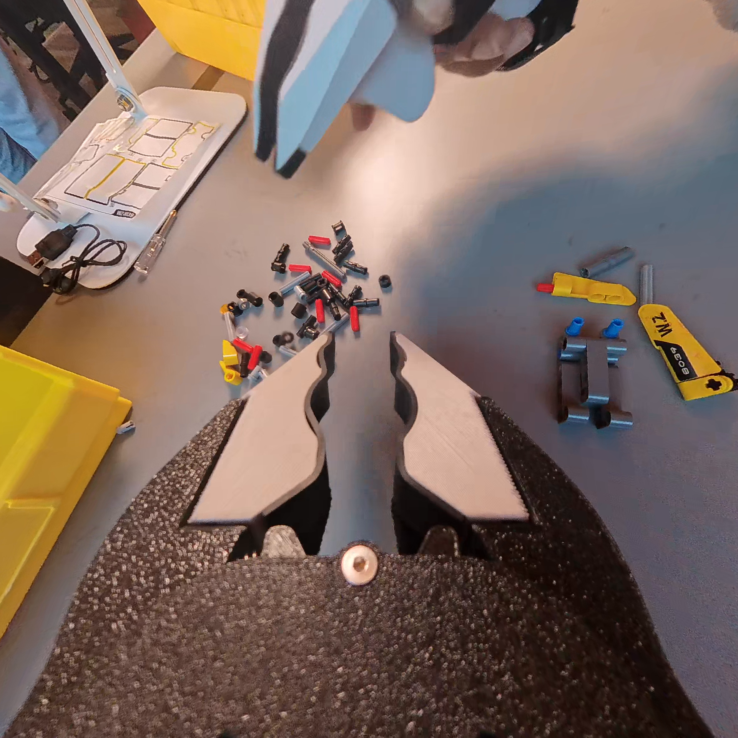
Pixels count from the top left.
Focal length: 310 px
distance from camera to the instruction sheet seen at column 130, row 167 = 27.6 centimeters
depth of the spot at pixel column 675, row 609 = 11.9 centimeters
the spot at pixel column 393, row 133 depth estimate = 23.9 centimeters
the spot at pixel column 359, row 603 distance to camera = 4.8 centimeters
depth of the spot at pixel column 603, row 434 = 14.3 centimeters
estimated depth of the spot at pixel column 257, row 321 = 21.0 centimeters
line length the spot at pixel column 257, row 321 to the instruction sheet seen at column 130, row 167 = 21.2 centimeters
viewer distance to the spot at pixel column 180, row 168 = 26.5 centimeters
